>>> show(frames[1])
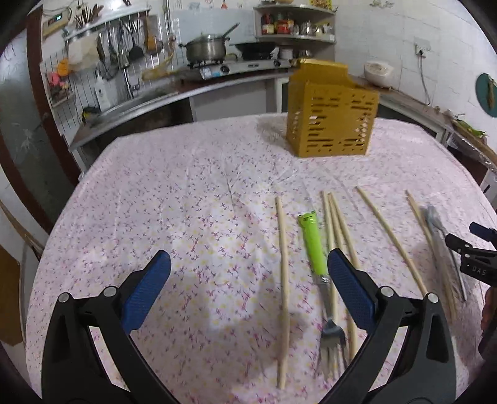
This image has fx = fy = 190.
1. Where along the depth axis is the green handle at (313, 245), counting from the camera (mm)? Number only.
190
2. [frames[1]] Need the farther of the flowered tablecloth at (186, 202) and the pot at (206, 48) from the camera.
pot
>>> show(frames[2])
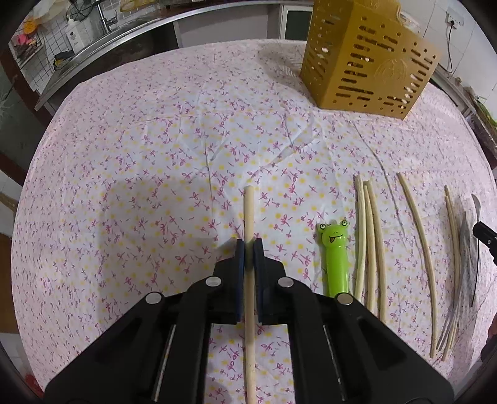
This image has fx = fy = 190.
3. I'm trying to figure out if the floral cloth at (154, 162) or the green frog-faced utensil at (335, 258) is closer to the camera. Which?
green frog-faced utensil
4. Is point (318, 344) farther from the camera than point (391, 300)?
Nope
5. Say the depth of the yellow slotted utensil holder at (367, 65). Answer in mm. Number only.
128
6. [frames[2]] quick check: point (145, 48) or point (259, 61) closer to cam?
point (259, 61)
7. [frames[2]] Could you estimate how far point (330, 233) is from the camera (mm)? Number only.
125
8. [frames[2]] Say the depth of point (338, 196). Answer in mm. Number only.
145
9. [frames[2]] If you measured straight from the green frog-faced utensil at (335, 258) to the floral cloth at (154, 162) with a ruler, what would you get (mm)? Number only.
164
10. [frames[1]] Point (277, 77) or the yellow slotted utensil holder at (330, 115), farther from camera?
point (277, 77)
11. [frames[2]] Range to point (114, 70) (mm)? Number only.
244
